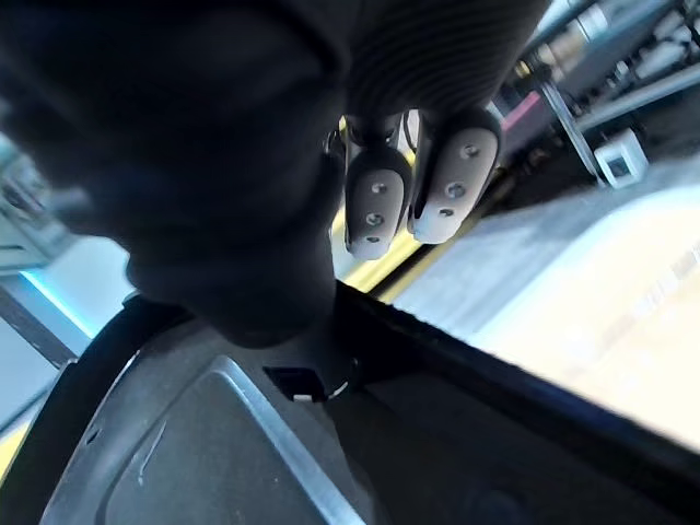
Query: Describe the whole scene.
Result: A large black ribbed shape fills the upper left, with two grey-tipped fingers beside it and a dark panel with a pale strip below. Behind them are yellow strips, a greyish floor with a very bright patch on the right, and blurry clutter at the upper right. The view is tilted and partly out of focus.
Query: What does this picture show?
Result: It is a tilted close-up of dark robot gripper parts, including two grey-tipped fingers with screws, over a dark panel in a cluttered indoor space.
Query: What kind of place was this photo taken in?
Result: It looks like an indoor workspace, with equipment and clutter in the background.
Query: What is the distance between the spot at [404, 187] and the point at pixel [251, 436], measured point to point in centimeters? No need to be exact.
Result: approximately 10 centimeters
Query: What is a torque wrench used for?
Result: It is used to tighten a bolt or nut to a set amount of turning force.
